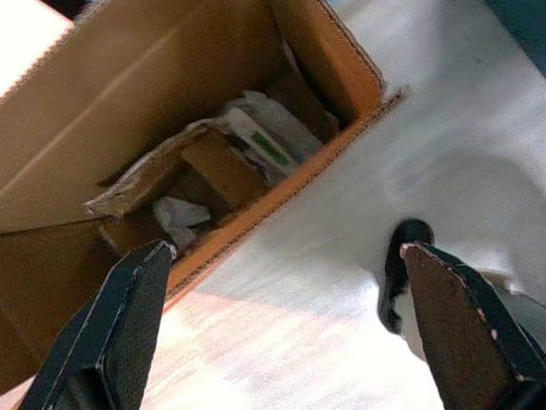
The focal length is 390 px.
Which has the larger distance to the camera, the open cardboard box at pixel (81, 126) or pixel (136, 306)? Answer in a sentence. When the open cardboard box at pixel (81, 126) and pixel (136, 306) are compared by camera distance, the farther is the open cardboard box at pixel (81, 126).
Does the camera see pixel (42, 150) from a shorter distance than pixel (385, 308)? Yes
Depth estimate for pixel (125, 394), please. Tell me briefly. The range from the camera to pixel (125, 394) is 0.074 m.
